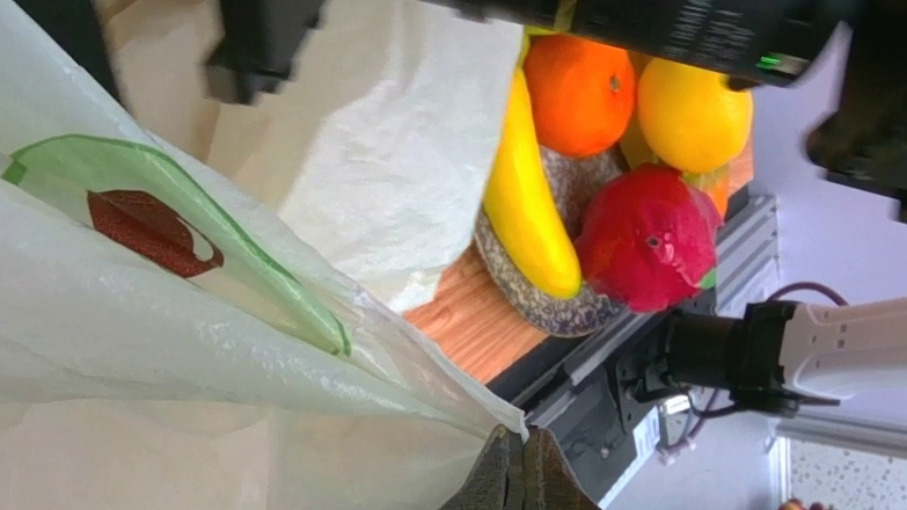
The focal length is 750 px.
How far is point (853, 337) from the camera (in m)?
0.492
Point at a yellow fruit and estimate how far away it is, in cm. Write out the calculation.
Pixel: (694, 114)
Opposite edges: (637, 106), (748, 135)
Apparent span = sqrt((748 - 637)^2 + (135 - 106)^2) = 115 px
True span ≈ 7.0 cm
Depth = focal length * true span / apparent span = 750 * 7.0 / 115 = 45.7 cm
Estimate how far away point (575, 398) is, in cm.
55.5
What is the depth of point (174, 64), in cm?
26.3
